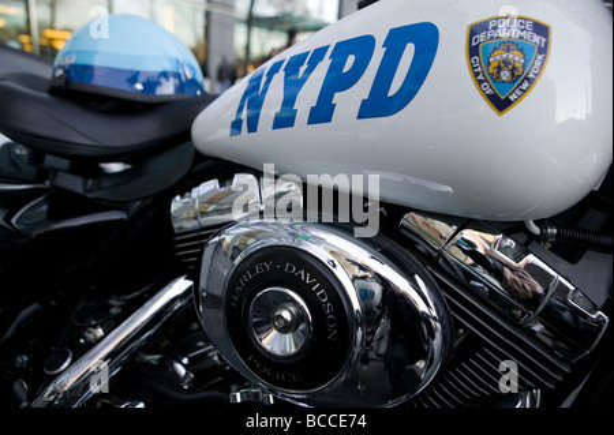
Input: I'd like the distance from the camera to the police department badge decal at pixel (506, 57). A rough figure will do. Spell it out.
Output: sixty centimetres
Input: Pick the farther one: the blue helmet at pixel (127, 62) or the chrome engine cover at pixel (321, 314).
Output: the blue helmet
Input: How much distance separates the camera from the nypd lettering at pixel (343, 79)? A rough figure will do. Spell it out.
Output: sixty-eight centimetres
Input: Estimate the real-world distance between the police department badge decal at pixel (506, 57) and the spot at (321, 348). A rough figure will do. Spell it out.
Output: thirty-four centimetres
